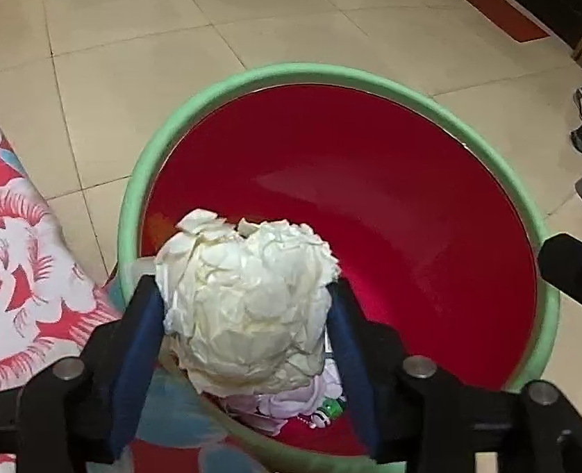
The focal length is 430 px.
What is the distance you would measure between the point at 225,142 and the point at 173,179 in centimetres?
4.9

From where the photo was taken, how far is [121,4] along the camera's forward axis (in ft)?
3.80

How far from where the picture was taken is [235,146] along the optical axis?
0.915 feet

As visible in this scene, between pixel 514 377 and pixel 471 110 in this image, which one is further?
pixel 471 110

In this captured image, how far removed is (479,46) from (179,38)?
1.18 meters

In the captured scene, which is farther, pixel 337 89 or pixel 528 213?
pixel 337 89

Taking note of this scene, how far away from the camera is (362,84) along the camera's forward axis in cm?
26.9

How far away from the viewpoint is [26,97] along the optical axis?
0.88 m

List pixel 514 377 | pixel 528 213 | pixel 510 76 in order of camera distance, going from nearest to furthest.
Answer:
pixel 514 377, pixel 528 213, pixel 510 76

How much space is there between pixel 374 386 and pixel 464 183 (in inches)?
9.35

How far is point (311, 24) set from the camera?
1286 mm

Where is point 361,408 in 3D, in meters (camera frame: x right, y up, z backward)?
(0.015, -0.035, -0.082)

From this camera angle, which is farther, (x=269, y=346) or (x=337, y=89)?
(x=337, y=89)

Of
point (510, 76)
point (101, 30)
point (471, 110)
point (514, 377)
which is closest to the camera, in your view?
point (514, 377)

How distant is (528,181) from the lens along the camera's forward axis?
1.10 meters

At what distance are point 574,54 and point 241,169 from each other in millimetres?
2263

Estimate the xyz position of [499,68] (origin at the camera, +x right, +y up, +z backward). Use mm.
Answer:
(834, 622, -1435)

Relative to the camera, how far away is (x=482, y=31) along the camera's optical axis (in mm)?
1590

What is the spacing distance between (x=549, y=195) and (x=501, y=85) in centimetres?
51.0

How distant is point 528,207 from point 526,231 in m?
0.01

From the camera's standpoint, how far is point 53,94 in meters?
0.91

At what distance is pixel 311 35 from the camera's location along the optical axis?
1.25 metres

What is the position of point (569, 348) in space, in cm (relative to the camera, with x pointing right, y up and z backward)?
(64.8, -28.0, -81.7)
